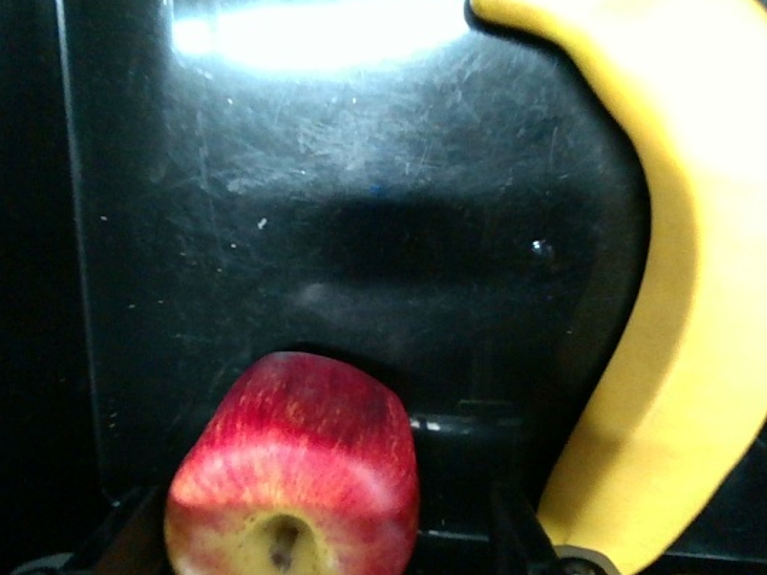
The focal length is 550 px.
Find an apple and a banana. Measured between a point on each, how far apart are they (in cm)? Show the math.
Apple: at (295, 494), depth ~ 12.7 cm
Banana: at (709, 88), depth ~ 12.8 cm
Gap across the image ~ 13.5 cm
Depth gap = 12.8 - 12.7 = 0.1 cm
Total distance = sqrt(gap across the image**2 + depth gap**2) = sqrt(13.5**2 + 0.1**2) = 13.5 cm
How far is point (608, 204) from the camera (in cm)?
16.8
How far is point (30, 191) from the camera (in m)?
0.16
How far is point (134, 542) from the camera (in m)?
0.13
